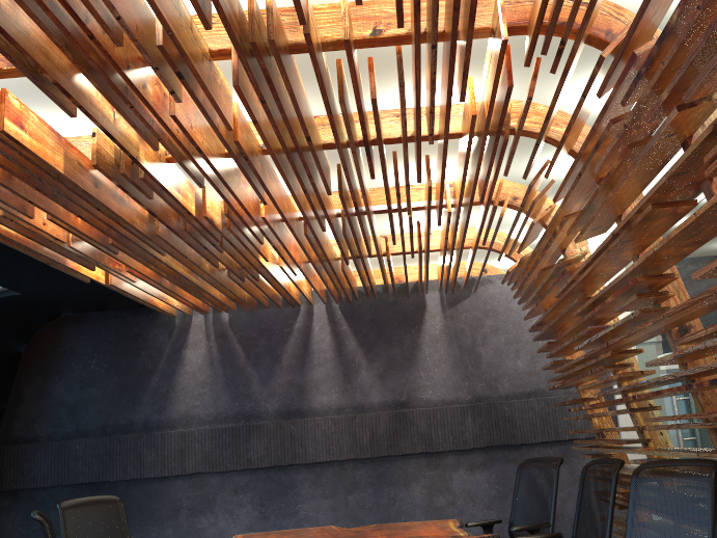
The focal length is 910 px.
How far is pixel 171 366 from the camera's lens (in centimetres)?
1003

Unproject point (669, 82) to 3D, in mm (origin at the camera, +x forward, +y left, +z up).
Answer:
(3364, -1188, 708)

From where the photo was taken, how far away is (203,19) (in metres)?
3.18

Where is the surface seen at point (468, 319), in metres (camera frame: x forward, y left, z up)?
(9.90, -1.19, -0.54)

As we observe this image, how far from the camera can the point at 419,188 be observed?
679cm

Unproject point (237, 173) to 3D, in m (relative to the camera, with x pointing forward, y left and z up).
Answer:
(5.53, 0.73, 0.58)

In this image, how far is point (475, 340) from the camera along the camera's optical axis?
388 inches

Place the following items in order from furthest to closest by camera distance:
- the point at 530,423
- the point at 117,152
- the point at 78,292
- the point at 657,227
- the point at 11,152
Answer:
the point at 530,423 → the point at 78,292 → the point at 117,152 → the point at 11,152 → the point at 657,227

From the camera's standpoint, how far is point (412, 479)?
31.6ft

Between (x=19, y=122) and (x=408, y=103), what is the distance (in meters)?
2.54

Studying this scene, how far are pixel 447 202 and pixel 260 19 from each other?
2.97m

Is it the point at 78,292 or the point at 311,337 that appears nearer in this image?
the point at 78,292

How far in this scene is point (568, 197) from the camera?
5197 mm

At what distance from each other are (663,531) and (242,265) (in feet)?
13.4

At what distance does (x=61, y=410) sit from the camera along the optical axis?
395 inches

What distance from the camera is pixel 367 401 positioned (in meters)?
9.82

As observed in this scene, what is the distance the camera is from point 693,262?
24.1ft

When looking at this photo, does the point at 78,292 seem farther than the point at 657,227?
Yes

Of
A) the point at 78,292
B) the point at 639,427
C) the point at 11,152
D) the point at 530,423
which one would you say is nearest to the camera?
the point at 11,152

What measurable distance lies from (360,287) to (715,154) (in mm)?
7136

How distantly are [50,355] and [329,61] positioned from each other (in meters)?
6.23

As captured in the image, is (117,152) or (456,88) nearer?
(117,152)

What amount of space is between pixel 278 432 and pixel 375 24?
21.8 ft
